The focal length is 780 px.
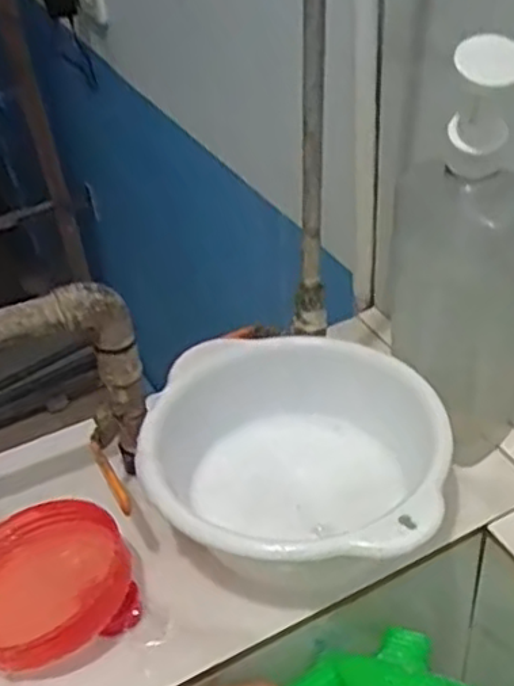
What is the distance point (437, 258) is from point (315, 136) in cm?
11.5

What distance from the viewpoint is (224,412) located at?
0.595m

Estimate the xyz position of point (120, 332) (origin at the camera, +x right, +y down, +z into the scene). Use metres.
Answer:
(-0.089, -0.002, 0.538)

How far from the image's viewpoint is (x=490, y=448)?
60.1cm

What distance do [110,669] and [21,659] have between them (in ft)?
0.177

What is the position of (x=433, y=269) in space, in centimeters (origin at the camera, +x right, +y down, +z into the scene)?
(12.7, -5.0, 57.1)

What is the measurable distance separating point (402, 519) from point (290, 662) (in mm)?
138

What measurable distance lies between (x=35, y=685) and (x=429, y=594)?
299 millimetres

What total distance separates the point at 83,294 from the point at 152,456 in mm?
110

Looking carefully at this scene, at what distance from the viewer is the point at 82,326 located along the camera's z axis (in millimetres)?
524

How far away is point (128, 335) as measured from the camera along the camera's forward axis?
1.778ft

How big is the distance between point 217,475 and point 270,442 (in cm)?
5.2

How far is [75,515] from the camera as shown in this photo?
1.813 ft

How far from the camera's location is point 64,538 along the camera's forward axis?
55.0cm

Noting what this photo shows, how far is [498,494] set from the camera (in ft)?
1.843

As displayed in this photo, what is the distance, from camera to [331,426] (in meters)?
0.597

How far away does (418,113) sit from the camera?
0.619m

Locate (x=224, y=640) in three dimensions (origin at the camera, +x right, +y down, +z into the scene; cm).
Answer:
(-2.2, 19.4, 48.3)
